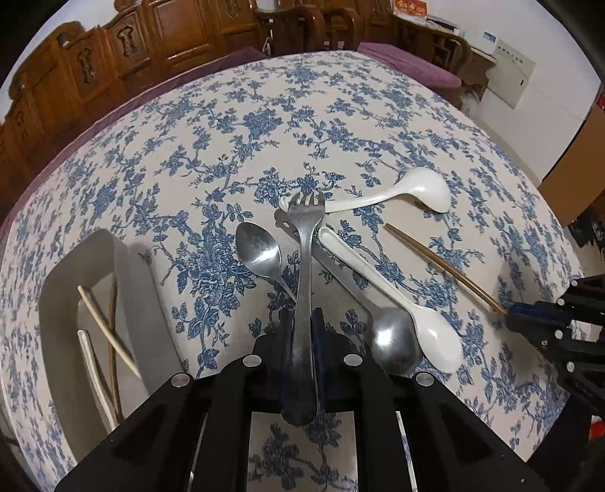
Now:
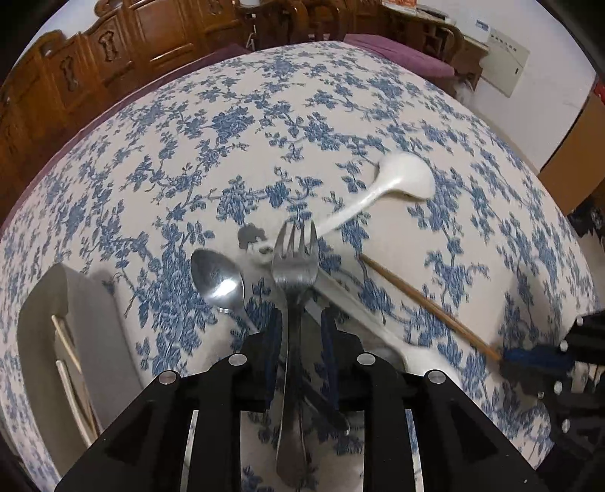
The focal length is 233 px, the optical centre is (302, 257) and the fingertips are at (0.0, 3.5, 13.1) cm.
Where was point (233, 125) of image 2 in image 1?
[263, 124]
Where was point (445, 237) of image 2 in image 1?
[445, 226]
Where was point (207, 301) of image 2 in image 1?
[248, 266]
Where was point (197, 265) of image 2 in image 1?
[241, 236]
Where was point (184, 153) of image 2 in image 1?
[219, 146]
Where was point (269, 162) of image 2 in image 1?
[299, 158]
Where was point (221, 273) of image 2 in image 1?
[261, 244]
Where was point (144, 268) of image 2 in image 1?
[183, 241]
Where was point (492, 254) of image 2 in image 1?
[486, 244]
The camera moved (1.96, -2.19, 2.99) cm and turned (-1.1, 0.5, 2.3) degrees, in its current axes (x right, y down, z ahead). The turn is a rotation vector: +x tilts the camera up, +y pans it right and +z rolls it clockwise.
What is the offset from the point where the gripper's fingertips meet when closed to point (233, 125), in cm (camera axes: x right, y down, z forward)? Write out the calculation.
In image 1: (263, 124)
Lens distortion: too large to triangulate
Estimated depth ≈ 22.0 cm
Right of the camera ≈ -7.6 cm
Down from the camera ≈ -14.6 cm
From the fingertips = (right, down, depth) − fingertips = (-7.6, -14.6, 22.0) − (0.0, 3.5, 13.1) = (-7.6, -18.1, 8.9) cm
Between the fingers? no
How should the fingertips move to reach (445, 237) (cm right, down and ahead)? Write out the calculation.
In image 1: (445, 226)
Lens distortion: too large to triangulate
Estimated depth ≈ 15.8 cm
Right of the camera ≈ 11.3 cm
Down from the camera ≈ -1.6 cm
From the fingertips = (right, down, depth) − fingertips = (11.3, -1.6, 15.8) − (0.0, 3.5, 13.1) = (11.3, -5.1, 2.7) cm
Between the fingers? no
